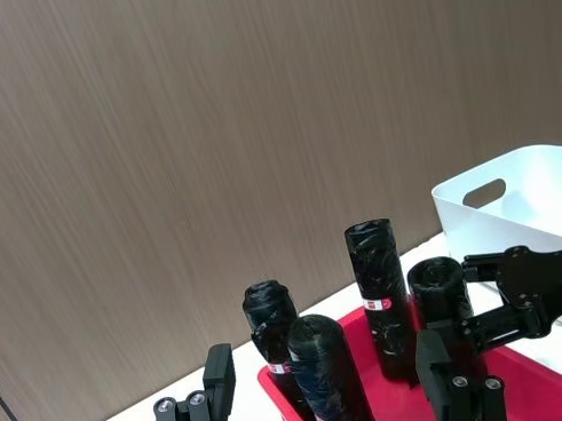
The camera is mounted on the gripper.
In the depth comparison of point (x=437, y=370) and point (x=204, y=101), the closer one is point (x=437, y=370).
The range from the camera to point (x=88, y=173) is 50 centimetres.
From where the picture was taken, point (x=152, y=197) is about 52 centimetres away.
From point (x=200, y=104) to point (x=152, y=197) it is 12 centimetres.
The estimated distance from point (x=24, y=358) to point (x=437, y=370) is 48 centimetres.
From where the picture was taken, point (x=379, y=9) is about 59 centimetres away.
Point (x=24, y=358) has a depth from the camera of 50 centimetres.
